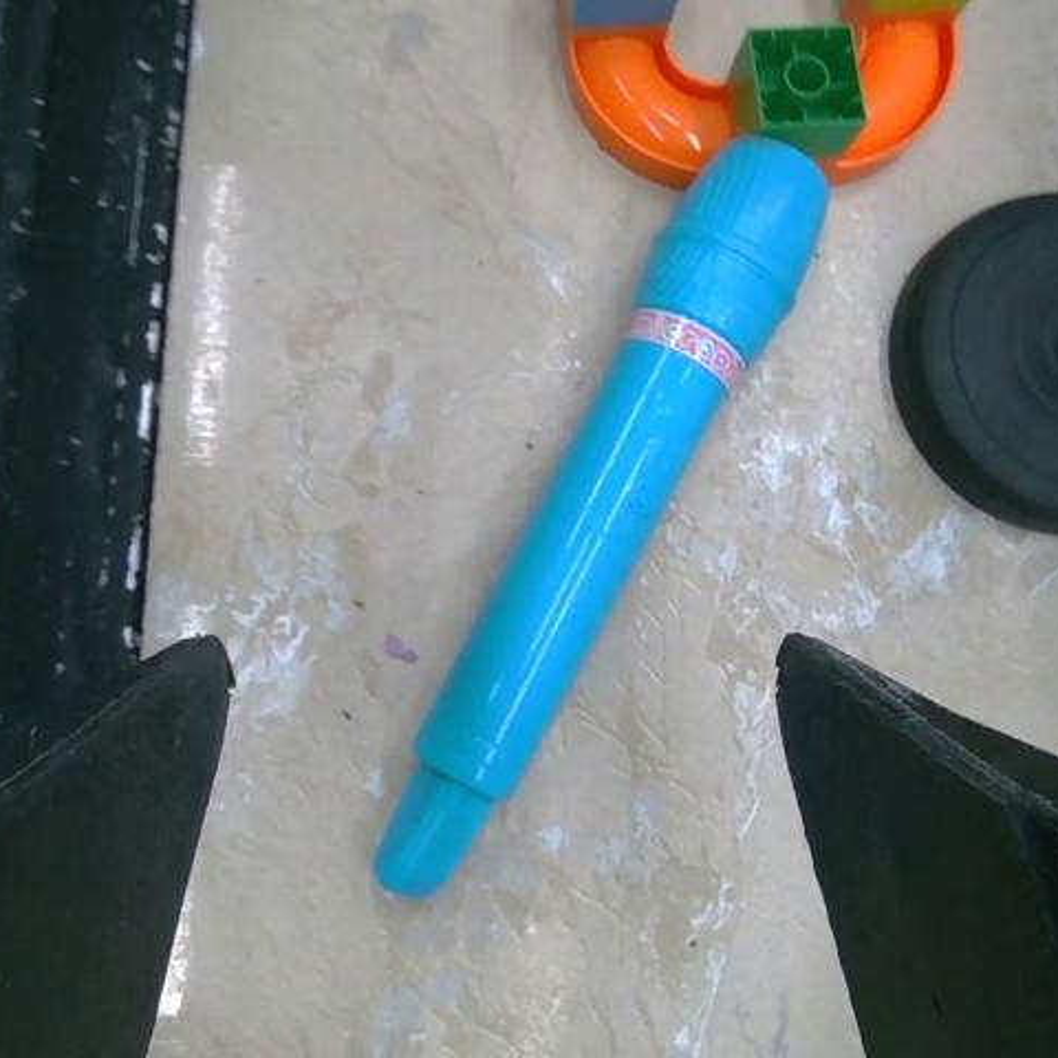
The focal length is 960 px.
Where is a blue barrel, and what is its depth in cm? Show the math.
Location: (732, 252)
Opposite edges: (413, 895), (788, 146)
Size in pixels = √((788 - 413)² + (895 - 146)²) = 838 px
Actual size ≈ 23.2 cm
Depth = focal length × actual size / size in pixels = 960 × 23.2 / 838 = 26.6 cm
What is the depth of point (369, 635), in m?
0.29
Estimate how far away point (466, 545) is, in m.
0.29
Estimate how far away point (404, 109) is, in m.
0.31
